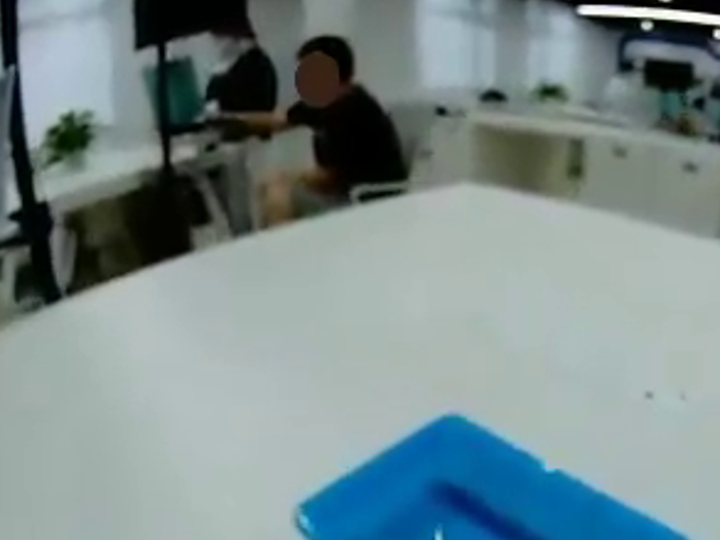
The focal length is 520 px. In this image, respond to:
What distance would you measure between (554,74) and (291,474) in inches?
236.60

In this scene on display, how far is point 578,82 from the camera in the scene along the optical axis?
17.972 feet

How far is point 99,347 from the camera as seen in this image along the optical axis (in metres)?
0.541

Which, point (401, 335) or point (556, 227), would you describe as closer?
point (401, 335)

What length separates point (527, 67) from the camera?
5272 mm

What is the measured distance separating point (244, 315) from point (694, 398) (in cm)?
47.5

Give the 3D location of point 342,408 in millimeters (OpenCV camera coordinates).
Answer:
(-15, 111, 408)

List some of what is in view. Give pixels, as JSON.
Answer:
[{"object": "person", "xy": [345, 128]}]

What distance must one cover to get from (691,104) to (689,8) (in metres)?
1.159

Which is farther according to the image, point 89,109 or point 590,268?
point 89,109

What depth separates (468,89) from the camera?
5049 mm

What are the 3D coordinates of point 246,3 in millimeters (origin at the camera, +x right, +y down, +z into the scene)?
(-428, -962, 1669)

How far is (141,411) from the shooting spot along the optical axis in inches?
16.62

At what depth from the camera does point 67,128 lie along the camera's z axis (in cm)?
255.2

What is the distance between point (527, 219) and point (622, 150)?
175.0 cm

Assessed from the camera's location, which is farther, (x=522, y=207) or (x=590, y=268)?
(x=522, y=207)

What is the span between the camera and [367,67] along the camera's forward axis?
144.11 inches

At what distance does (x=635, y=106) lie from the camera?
4.182 meters
